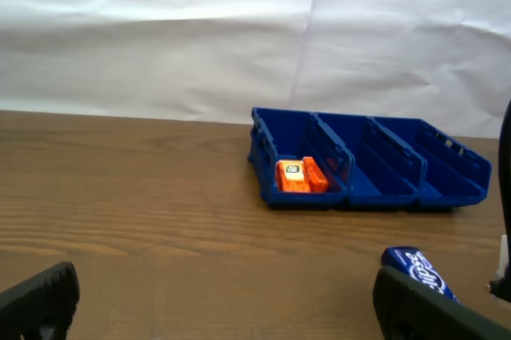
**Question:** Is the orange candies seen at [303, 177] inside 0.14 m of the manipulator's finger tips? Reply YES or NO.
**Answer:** NO.

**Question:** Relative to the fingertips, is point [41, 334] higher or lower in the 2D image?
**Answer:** Lower.

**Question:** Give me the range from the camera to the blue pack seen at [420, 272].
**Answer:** 0.297 m.

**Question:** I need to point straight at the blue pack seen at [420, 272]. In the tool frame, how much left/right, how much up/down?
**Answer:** 0.186 m to the right, 0.147 m down.

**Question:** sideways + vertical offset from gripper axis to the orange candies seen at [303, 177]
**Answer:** 0.093 m to the right, 0.118 m down.

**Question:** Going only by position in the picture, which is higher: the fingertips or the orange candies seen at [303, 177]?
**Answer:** The orange candies seen at [303, 177].

